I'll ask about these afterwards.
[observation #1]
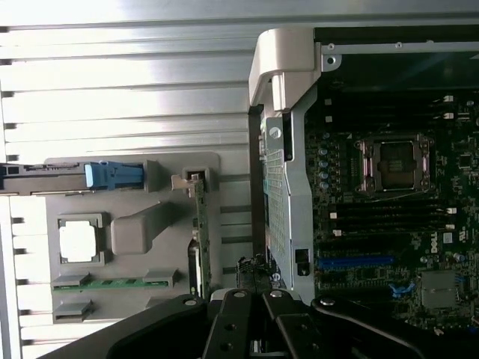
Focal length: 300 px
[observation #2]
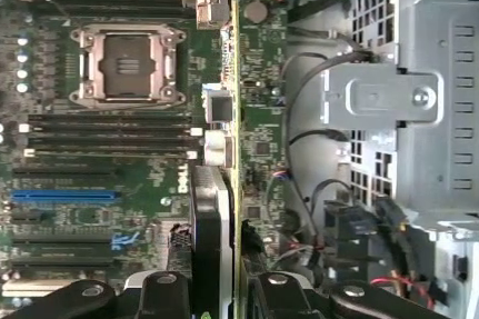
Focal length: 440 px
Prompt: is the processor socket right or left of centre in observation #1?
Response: Right

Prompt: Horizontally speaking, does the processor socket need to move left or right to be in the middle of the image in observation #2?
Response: Right

